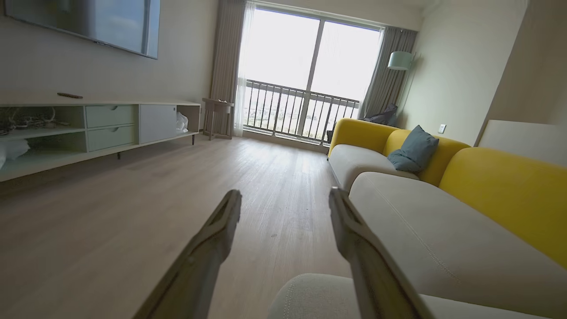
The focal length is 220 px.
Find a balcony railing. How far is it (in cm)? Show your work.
Location: (298, 113)
Edge pixels: (294, 137), (304, 90)
Span in pixels = sqrt((304 - 294)^2 + (137 - 90)^2) = 48 px
Physical span: about 75.6 cm
Depth = focal length * physical span / span in pixels = 220 * 75.6 / 48 = 346.5 cm
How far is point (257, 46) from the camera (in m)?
3.315
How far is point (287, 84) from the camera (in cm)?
343.1
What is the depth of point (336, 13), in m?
3.008
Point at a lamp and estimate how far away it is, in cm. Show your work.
Location: (400, 58)
Edge pixels: (390, 58), (411, 63)
Span in pixels = sqrt((411 - 390)^2 + (63 - 58)^2) = 22 px
Physical span: about 28.4 cm
Depth = focal length * physical span / span in pixels = 220 * 28.4 / 22 = 284.0 cm
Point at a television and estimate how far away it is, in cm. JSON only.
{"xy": [117, 23], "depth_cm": 158.6}
